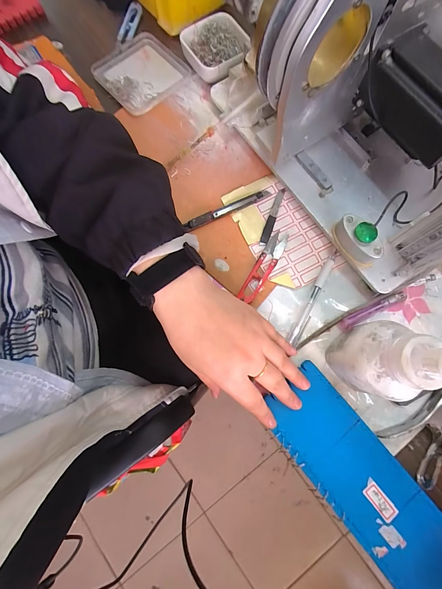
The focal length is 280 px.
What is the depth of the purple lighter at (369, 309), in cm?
32.6
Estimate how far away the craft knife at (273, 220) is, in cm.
35.8
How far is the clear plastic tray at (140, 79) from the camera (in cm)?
41.4
